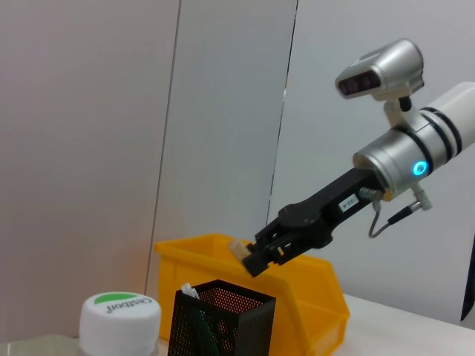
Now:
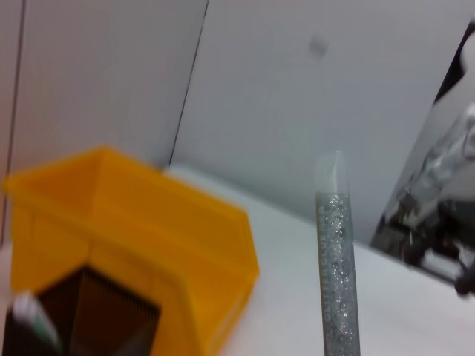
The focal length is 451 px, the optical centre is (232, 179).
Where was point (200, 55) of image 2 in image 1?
[275, 180]
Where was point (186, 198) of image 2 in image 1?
hidden
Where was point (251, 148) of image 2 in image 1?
[329, 249]
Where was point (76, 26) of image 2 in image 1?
[192, 150]
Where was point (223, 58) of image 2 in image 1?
[294, 179]
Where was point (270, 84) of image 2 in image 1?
hidden
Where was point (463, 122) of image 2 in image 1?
out of view
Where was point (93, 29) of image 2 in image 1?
[202, 153]
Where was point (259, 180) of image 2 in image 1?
[341, 278]
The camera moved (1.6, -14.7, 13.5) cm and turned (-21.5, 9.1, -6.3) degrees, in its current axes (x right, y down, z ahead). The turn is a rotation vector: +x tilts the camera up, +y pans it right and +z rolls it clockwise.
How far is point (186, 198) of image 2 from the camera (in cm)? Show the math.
Same point in image 1: hidden, so can't triangulate
Estimated depth ≈ 47.9 cm
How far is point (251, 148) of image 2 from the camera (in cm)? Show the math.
Same point in image 1: (329, 249)
Lens distortion: small
Without the rotation = (329, 249) rotated by (21.5, -9.1, 6.3) degrees = (257, 84)
Shift in y = 84 - 148 = -64 px
Pixels from centre = 84 - 179 = -95 px
Depth = (focal length * move down - pixels from centre * move ahead) / shift = (451 * (-14.7) - (-95) * 13.5) / (-64) = (-6629.7 - (-1282.5)) / (-64) = -5347.2 / (-64) = 83.5 cm
